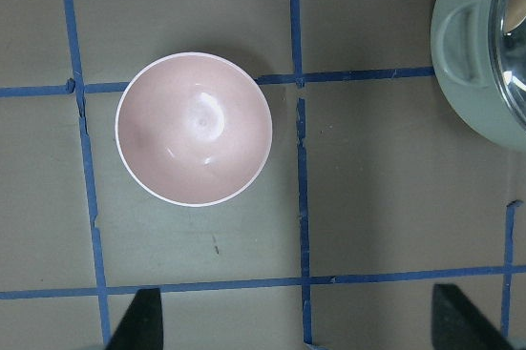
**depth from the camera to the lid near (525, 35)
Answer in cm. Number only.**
43.9

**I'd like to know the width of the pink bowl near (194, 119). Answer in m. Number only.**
0.150

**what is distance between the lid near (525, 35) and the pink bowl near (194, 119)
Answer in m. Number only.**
0.348

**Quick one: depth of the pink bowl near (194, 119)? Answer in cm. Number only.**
47.9

